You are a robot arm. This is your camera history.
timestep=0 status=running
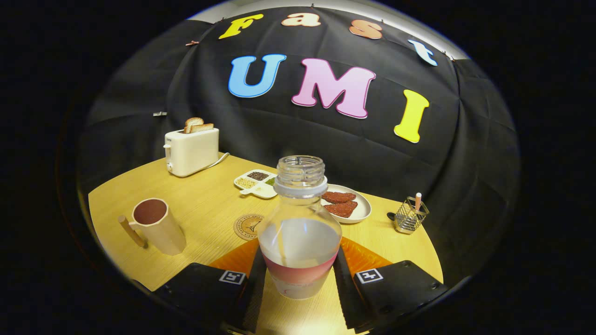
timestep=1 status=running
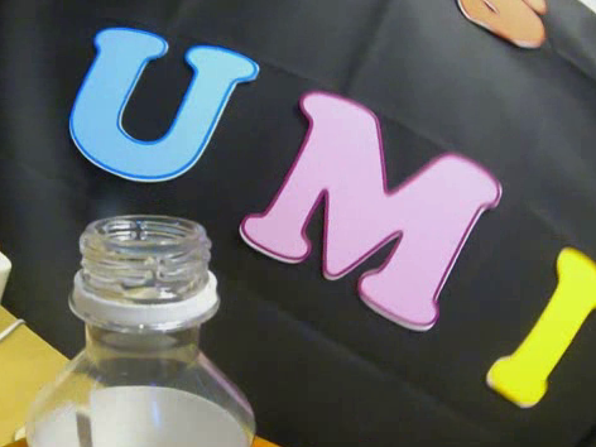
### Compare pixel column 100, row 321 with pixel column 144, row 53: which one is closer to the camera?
pixel column 100, row 321

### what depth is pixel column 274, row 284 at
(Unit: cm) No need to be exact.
roughly 61 centimetres

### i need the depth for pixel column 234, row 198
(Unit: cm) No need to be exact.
roughly 62 centimetres

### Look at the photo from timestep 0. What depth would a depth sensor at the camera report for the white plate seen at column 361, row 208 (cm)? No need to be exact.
roughly 44 centimetres

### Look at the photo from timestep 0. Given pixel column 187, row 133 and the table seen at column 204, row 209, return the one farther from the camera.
pixel column 187, row 133

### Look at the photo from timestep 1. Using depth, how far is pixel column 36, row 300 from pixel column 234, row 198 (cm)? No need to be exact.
roughly 42 centimetres

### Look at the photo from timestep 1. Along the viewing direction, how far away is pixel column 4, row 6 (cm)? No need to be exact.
roughly 66 centimetres

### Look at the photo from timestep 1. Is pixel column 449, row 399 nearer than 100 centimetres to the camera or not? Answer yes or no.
yes

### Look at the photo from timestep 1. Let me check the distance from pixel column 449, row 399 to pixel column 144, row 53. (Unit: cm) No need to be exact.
roughly 83 centimetres

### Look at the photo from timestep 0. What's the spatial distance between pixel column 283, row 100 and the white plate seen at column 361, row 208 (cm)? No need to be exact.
roughly 58 centimetres

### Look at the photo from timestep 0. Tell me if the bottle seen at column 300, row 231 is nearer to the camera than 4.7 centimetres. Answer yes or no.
no

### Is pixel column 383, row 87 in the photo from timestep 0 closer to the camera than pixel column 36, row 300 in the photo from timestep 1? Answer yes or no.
yes

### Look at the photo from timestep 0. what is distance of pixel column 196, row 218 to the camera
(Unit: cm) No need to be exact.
roughly 26 centimetres

